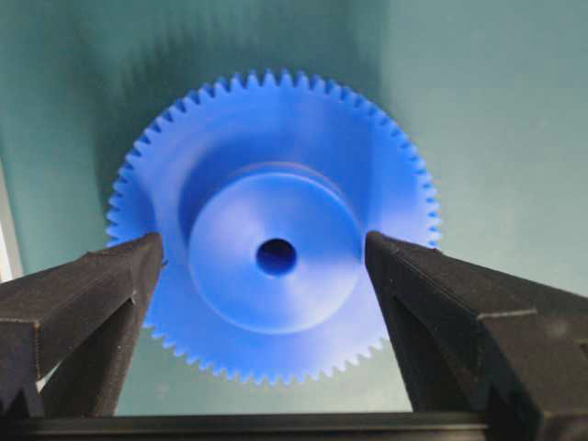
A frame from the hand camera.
Q1. Could you estimate how far point column 30, row 128 is from the camera? Report lengths in millimeters.
A1. around 182 millimetres

Q2. What's the camera depth reading for point column 469, row 340? Report lengths in millimeters.
A2. around 96 millimetres

Q3. Please tell me the depth of point column 492, row 185 as seen from the camera. Report lengths in millimeters.
A3. around 194 millimetres

